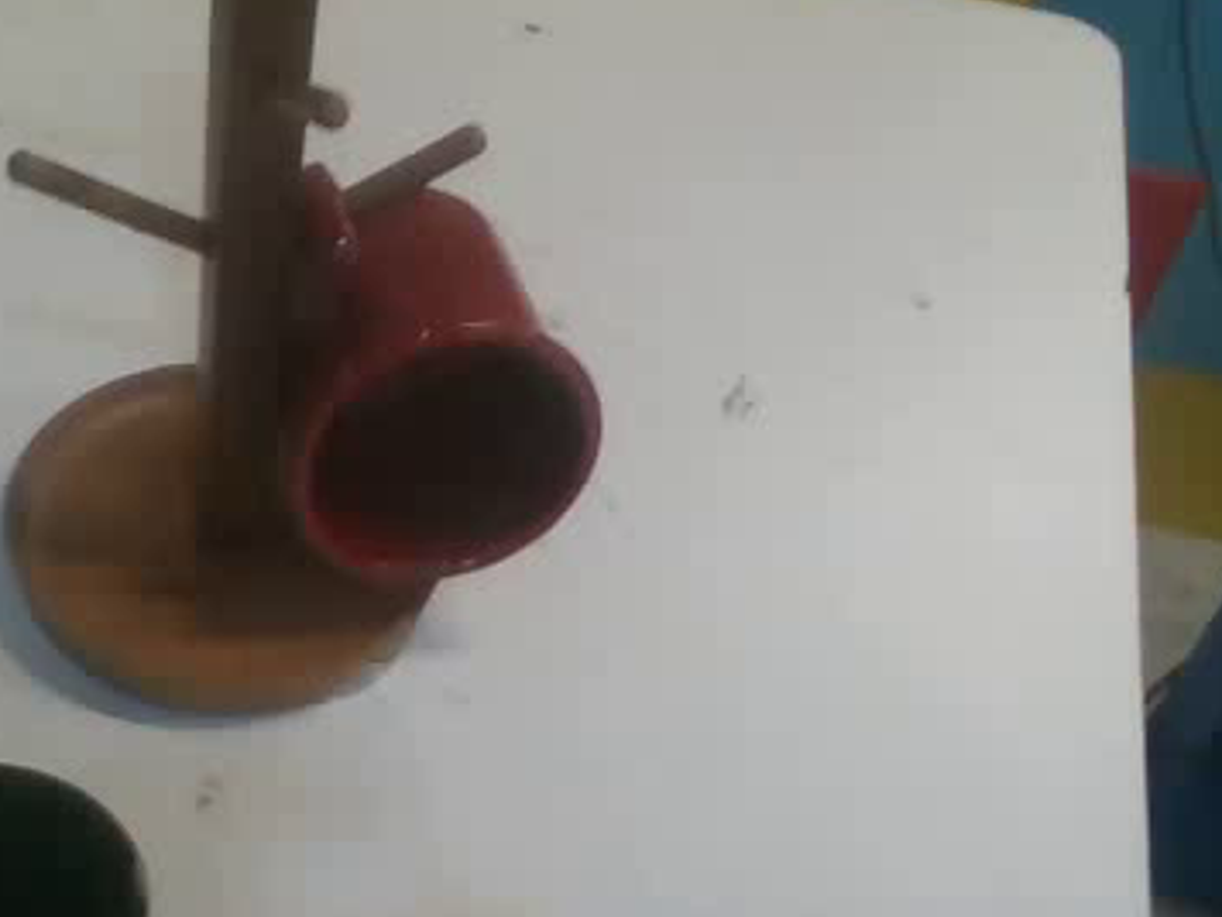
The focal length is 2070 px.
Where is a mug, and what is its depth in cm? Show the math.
Location: (441, 420)
Opposite edges: (431, 579), (459, 202)
Size in pixels = sqrt((459 - 431)**2 + (579 - 202)**2) = 378 px
True size ~ 11.8 cm
Distance = focal length * true size / size in pixels = 2070 * 11.8 / 378 = 64.6 cm
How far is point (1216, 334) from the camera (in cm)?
145.5
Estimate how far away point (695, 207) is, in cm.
86.1
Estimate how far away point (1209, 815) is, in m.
1.30
